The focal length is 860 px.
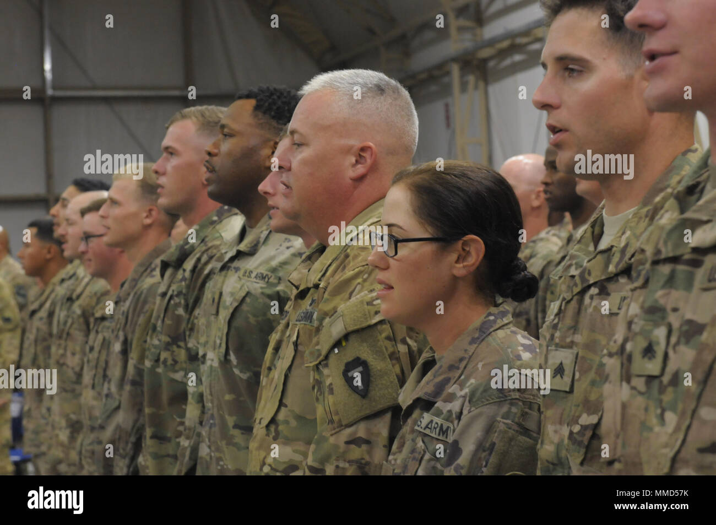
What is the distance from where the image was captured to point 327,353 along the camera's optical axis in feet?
6.64

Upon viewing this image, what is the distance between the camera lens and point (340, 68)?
45.4ft

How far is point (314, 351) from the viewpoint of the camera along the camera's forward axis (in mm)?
2086

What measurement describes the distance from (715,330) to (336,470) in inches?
38.9

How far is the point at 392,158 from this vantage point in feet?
7.80

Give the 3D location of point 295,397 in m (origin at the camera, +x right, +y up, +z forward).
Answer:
(-0.16, -0.35, 2.23)

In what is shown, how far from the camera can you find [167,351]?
11.1ft

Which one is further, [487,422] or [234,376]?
[234,376]

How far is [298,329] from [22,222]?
12365 millimetres

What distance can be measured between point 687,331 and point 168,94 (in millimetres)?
13439

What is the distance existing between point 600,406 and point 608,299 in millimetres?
238

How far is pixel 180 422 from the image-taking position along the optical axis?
3400mm

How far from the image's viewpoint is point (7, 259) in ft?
28.4

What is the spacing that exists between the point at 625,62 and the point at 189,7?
1335 cm

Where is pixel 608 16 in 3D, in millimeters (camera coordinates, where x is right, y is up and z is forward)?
(511, 503, 1752)

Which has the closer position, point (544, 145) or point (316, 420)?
point (316, 420)

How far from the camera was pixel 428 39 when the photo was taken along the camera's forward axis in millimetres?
11969

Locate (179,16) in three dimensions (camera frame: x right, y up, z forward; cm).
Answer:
(-293, 405, 1410)

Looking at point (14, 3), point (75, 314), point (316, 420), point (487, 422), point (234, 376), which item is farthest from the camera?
point (14, 3)

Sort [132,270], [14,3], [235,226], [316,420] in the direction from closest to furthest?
[316,420], [235,226], [132,270], [14,3]

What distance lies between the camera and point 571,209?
370 cm

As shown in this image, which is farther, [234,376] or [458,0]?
[458,0]
